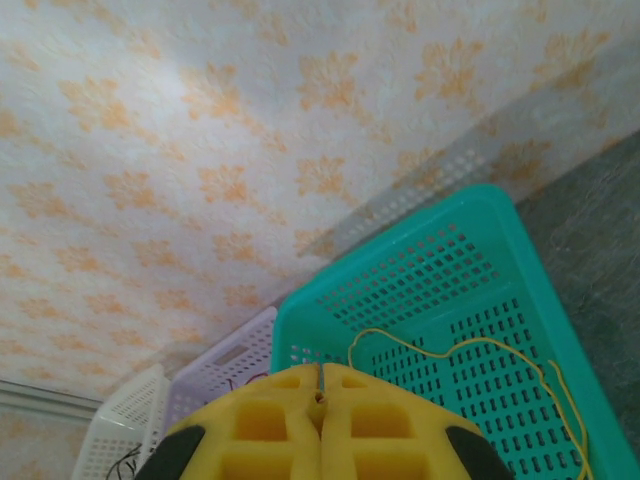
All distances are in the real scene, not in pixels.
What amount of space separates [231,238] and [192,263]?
2.69 inches

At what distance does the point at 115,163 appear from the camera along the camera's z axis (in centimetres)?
35.9

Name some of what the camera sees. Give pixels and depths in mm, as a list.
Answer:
- teal basket (429, 269): 358 mm

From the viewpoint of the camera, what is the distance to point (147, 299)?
522 mm

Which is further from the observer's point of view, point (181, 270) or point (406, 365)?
point (181, 270)

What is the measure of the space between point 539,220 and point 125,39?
37.8 cm

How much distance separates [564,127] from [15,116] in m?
0.469

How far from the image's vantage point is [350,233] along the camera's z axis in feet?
1.435

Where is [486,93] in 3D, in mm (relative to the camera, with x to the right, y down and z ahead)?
(134, -118, 319)

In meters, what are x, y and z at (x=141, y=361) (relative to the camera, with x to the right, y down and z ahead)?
(-0.307, 0.210, 0.653)

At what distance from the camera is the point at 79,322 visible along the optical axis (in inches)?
22.03

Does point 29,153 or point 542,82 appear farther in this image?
point 29,153

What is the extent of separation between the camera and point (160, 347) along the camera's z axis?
619mm

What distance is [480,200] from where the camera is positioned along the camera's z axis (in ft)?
0.964

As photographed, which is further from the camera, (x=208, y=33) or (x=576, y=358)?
(x=208, y=33)

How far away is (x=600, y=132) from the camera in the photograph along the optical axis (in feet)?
1.136

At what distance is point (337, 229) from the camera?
43.2cm

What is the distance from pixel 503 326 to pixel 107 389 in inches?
28.50
